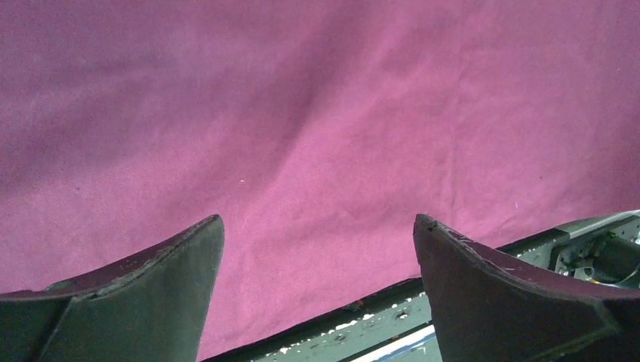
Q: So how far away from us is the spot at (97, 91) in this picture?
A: 6.6 inches
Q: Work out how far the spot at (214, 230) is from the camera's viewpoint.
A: 5.4 inches
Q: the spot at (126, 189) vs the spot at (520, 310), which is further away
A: The spot at (126, 189)
